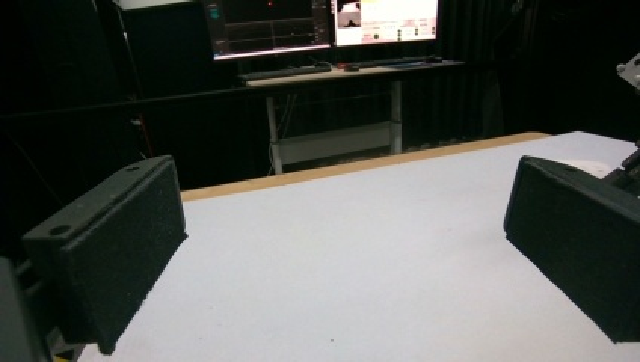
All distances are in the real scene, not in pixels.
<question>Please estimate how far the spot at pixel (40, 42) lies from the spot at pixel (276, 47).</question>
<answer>970mm</answer>
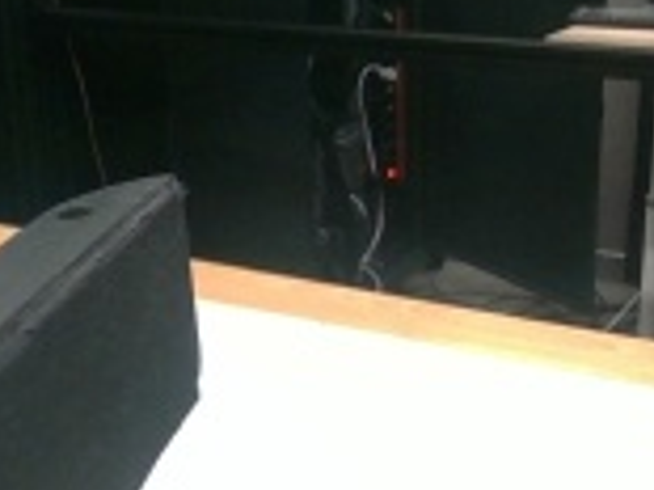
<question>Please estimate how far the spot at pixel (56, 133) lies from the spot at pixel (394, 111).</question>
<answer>909mm</answer>
